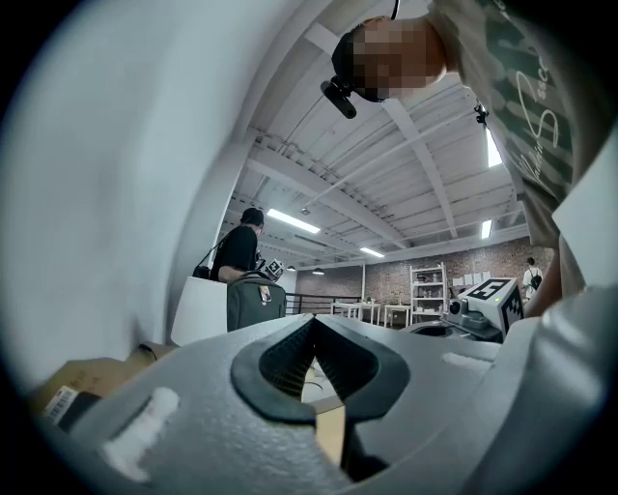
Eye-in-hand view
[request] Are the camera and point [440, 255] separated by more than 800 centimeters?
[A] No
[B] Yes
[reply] A
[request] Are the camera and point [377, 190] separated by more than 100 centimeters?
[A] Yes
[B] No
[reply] A
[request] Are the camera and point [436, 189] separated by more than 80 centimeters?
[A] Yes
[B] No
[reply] A
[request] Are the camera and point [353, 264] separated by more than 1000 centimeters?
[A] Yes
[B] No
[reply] B
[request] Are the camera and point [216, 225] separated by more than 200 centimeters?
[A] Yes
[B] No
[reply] B
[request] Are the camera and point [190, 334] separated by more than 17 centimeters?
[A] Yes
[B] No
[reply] A
